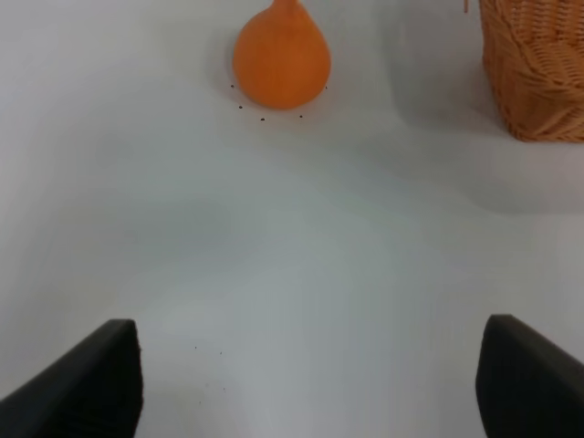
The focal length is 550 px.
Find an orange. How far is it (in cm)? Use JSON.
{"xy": [280, 57], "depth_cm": 43.9}
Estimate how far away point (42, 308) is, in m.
0.377
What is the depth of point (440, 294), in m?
0.400
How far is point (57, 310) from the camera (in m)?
0.376
